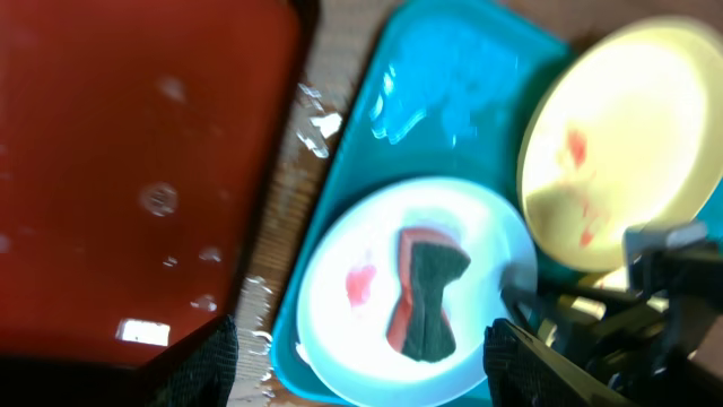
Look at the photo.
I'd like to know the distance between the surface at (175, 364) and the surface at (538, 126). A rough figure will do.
25 cm
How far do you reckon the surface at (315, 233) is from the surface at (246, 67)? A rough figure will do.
11 cm
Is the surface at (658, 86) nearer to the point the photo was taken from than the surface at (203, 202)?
No
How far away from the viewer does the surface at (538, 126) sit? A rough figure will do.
25 cm
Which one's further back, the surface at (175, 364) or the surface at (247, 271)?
The surface at (247, 271)
